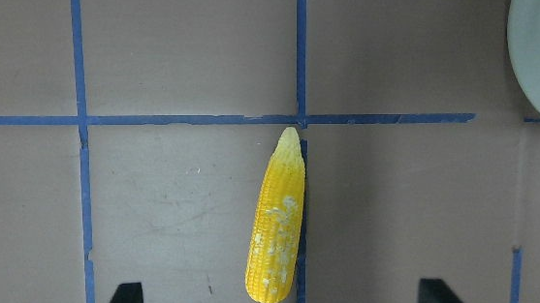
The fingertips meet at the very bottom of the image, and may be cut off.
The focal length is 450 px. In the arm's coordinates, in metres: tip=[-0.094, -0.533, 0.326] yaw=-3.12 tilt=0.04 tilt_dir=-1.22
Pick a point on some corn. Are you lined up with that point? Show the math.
Corn: at (278, 226)
Going straight down, the gripper lands at: (260, 160)
Gap right in the image ≈ 0.017 m
Gap up in the image ≈ -0.060 m
Image right, in the arm's axes = (cos(yaw), sin(yaw)) = (cos(-3.12), sin(-3.12)) = (-1.000, -0.022)
Image up, in the arm's axes = (-sin(yaw), cos(yaw)) = (0.022, -1.000)
Move = gap right · image right + gap up · image up = 0.017 · (-1.000, -0.022) + (-0.060) · (0.022, -1.000) = (-0.018, 0.060) m
New position = tip + move = (-0.094, -0.533) + (-0.018, 0.060) = (-0.112, -0.473) m
Length of the move = √((-0.018)² + 0.060²) = 0.063 m
Lined up (within 0.02 m)? 0.063 ≥ 0.02, so no
